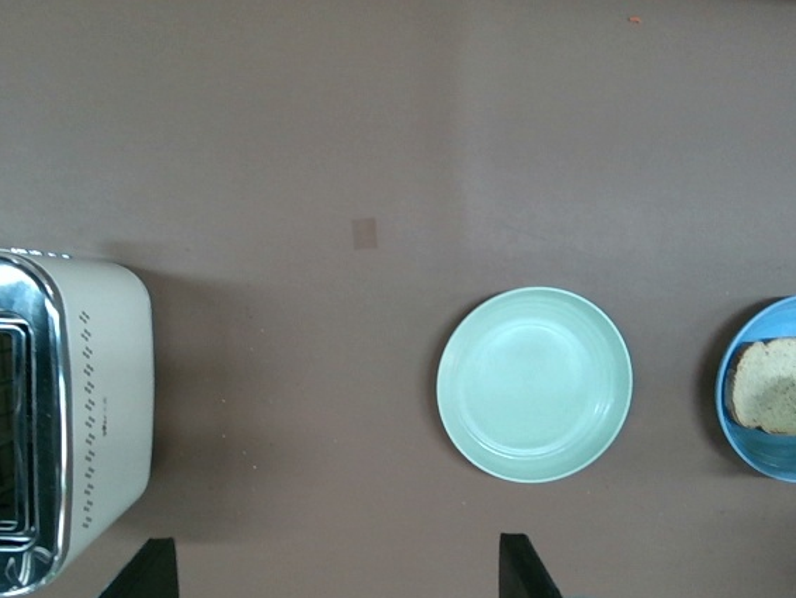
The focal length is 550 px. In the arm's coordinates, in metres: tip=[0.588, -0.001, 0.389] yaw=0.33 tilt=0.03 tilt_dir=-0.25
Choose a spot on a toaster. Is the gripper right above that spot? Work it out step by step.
Toaster: at (38, 336)
Going straight down, the gripper lands at: (356, 363)
Offset right in the picture: about -0.212 m
Offset up in the picture: about 0.048 m
Picture right, in the arm's axes = (cos(yaw), sin(yaw)) = (cos(0.33), sin(0.33)) = (0.946, 0.324)
Picture up, in the arm's axes = (-sin(yaw), cos(yaw)) = (-0.324, 0.946)
Move = offset right * picture right + offset up * picture up = -0.212 * (0.946, 0.324) + 0.048 * (-0.324, 0.946) = (-0.216, -0.023) m
Target = tip + move = (0.588, -0.001) + (-0.216, -0.023) = (0.372, -0.024) m
Length of the move = sqrt((-0.216)^2 + (-0.023)^2) = 0.217 m
Lined up (within 0.02 m)? 0.217 >= 0.02, so no
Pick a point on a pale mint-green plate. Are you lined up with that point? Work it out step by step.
Pale mint-green plate: at (535, 377)
Going straight down, the gripper lands at: (356, 363)
Offset right in the picture: about 0.183 m
Offset up in the picture: about -0.019 m
Picture right, in the arm's axes = (cos(yaw), sin(yaw)) = (cos(0.33), sin(0.33)) = (0.946, 0.324)
Picture up, in the arm's axes = (-sin(yaw), cos(yaw)) = (-0.324, 0.946)
Move = offset right * picture right + offset up * picture up = 0.183 * (0.946, 0.324) + (-0.019) * (-0.324, 0.946) = (0.179, 0.041) m
Target = tip + move = (0.588, -0.001) + (0.179, 0.041) = (0.767, 0.040) m
Length of the move = sqrt(0.179^2 + 0.041^2) = 0.184 m
Lined up (within 0.02 m)? 0.184 >= 0.02, so no
